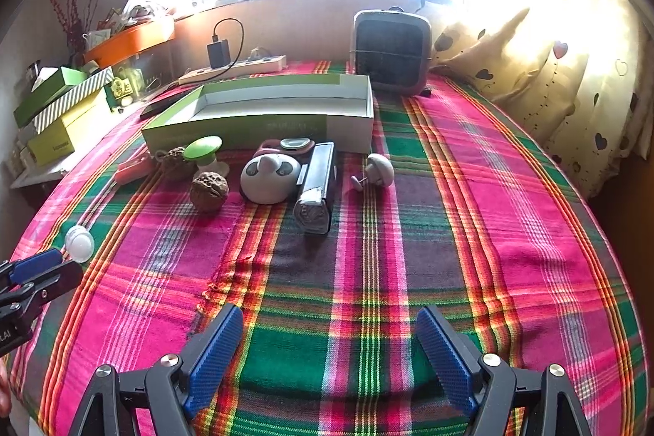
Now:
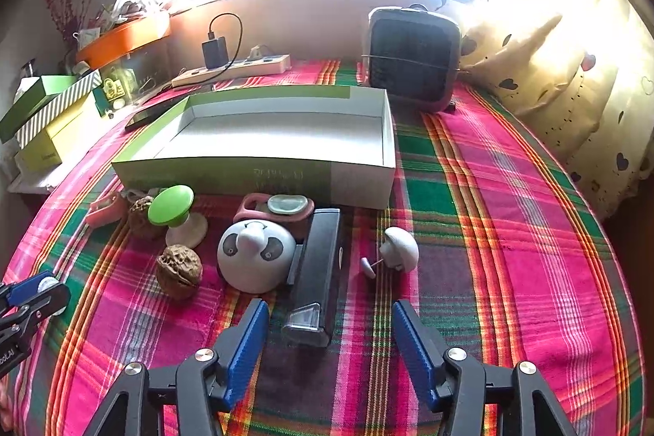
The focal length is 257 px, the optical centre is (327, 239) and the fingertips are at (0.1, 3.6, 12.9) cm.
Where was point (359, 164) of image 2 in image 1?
[347, 116]
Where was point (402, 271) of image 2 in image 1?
[383, 185]
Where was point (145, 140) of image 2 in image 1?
[166, 119]
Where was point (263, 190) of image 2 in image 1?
[274, 139]
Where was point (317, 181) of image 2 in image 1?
[316, 131]
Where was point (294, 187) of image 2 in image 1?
[298, 135]
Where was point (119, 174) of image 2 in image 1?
[146, 141]
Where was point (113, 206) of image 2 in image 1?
[142, 163]
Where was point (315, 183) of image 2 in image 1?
[315, 132]
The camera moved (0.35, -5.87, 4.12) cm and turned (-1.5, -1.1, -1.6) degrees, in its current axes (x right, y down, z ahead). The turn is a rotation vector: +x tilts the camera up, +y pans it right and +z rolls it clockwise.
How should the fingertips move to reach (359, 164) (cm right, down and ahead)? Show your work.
Match in image 1: (347, 116)
Lens distortion: too large to triangulate
Estimated depth: about 14.2 cm
Right of the camera: about 1.8 cm
Down from the camera: about -4.3 cm
From the fingertips = (right, down, depth) - fingertips = (1.8, -4.3, 14.2) - (0.1, 3.6, 12.9) = (1.7, -7.9, 1.3) cm
Between the fingers? no
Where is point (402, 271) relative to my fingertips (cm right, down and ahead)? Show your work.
Match in image 1: (383, 185)
Lens distortion: small
Without the rotation = (383, 185) rotated by (1.5, 1.1, 1.6) degrees = (390, 179)
Shift in y = 179 - 271 = -92 px
Pixels from centre = 179 - 239 = -60 px
Depth = (focal length * move down - pixels from centre * move ahead) / shift = (257 * (-5.87) - (-60) * 4.12) / (-92) = (-1508.59 - (-247.2)) / (-92) = -1261.39 / (-92) = 13.7 cm
Right of the camera: about 4.2 cm
Down from the camera: about 1.7 cm
From the fingertips = (right, down, depth) - fingertips = (4.2, 1.7, 13.7) - (0.1, 3.6, 12.9) = (4.1, -1.9, 0.8) cm
Between the fingers? maybe
